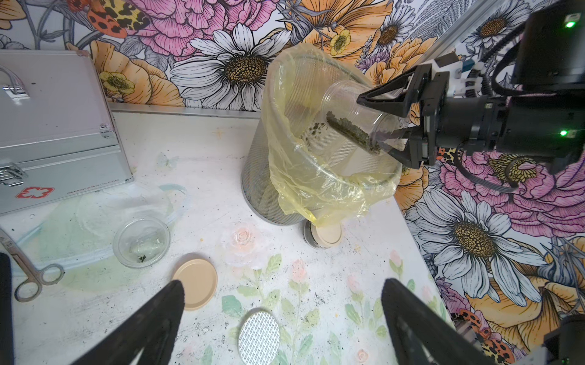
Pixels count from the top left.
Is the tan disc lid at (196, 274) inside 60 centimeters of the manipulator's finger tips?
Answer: Yes.
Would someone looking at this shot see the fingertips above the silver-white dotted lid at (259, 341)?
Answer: Yes.
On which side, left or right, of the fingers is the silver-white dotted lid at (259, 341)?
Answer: Left, no doubt.
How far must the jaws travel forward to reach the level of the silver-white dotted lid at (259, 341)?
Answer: Around 14.9 centimeters forward.
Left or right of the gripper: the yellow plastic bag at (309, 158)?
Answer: Right.
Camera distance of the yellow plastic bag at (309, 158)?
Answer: That's 25.9 centimeters.
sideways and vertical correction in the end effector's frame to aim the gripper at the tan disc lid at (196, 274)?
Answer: It's 16.9 centimeters left and 23.9 centimeters down in the gripper's frame.
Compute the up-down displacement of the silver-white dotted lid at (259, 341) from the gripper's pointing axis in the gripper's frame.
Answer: Around 34.2 centimeters down, I think.
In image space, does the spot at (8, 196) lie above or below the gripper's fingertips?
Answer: The spot at (8, 196) appears above the gripper's fingertips in the image.
